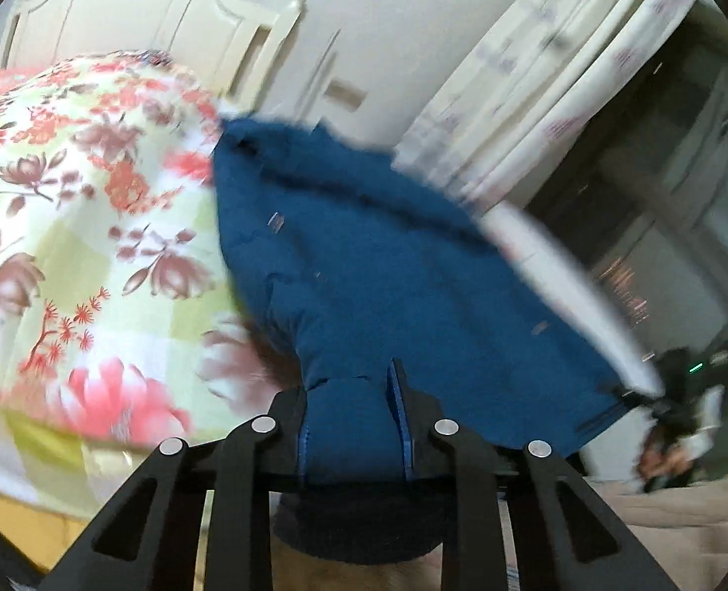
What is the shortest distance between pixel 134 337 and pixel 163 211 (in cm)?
13.0

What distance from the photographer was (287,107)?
3.610ft

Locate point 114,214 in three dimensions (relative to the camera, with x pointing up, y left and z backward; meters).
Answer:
(0.063, 0.194, -0.174)

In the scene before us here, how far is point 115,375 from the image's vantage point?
122 mm

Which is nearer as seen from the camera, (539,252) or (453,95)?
(539,252)

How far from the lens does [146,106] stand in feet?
0.828

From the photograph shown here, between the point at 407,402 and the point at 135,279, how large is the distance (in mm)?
190

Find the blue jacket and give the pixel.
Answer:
(380, 273)

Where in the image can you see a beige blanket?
(679, 511)

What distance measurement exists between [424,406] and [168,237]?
22.6 cm

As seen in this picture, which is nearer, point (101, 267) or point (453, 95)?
point (101, 267)

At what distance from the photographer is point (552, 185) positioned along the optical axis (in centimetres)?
109.4

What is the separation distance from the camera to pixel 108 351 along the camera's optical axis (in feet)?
0.416

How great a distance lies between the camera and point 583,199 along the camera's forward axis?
1059 mm

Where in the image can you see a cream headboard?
(166, 14)

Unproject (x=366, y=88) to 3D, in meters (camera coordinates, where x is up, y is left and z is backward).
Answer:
(0.911, -0.016, -1.130)

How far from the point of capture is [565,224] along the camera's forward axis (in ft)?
3.768

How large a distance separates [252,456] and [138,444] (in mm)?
102

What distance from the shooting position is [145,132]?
234 mm

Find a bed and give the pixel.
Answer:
(58, 203)
